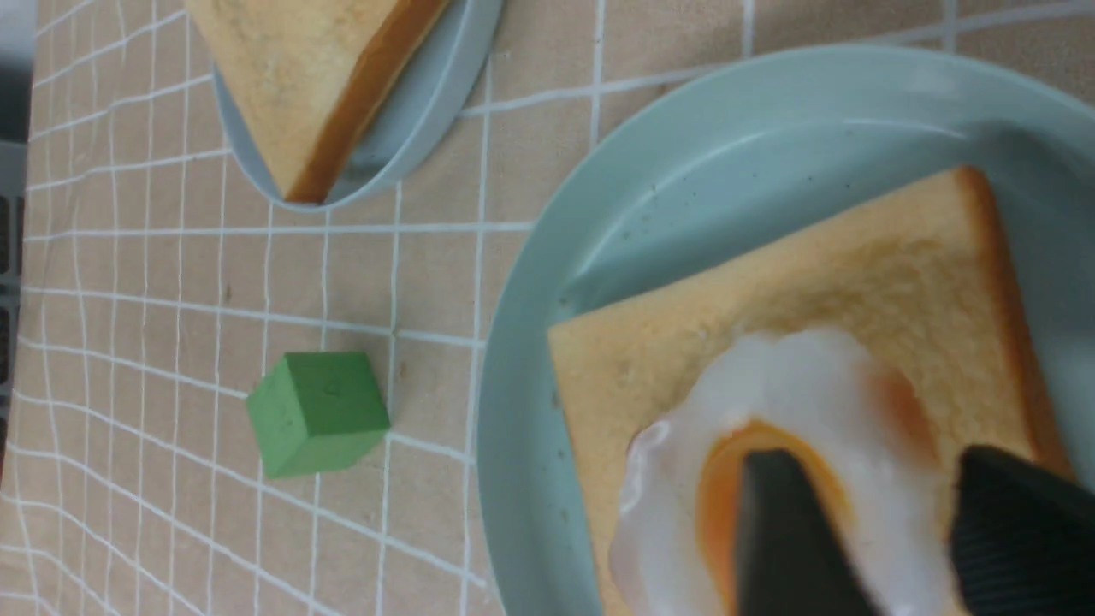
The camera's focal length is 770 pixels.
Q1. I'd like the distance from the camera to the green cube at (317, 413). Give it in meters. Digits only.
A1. 0.277

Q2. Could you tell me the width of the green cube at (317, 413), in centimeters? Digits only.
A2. 4.8

